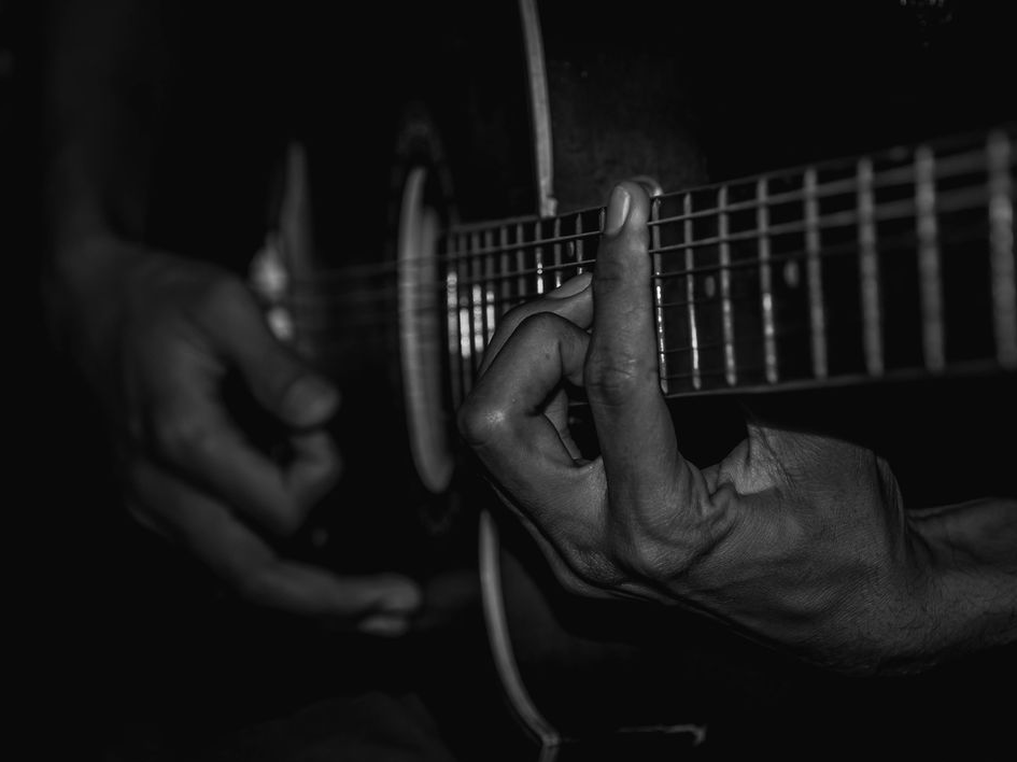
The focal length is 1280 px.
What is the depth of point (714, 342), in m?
0.316
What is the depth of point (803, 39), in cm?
33.5
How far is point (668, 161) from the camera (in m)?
0.352
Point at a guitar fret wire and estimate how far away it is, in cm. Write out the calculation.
Location: (1002, 251)
Endpoints: (997, 132), (1007, 366)
Size in pixels = √((1007 − 997)² + (366 − 132)²) = 234 px
Actual size ≈ 4.5 cm
Distance from the camera = focal length × actual size ÷ size in pixels = 1280 × 4.5 ÷ 234 = 24.6 cm
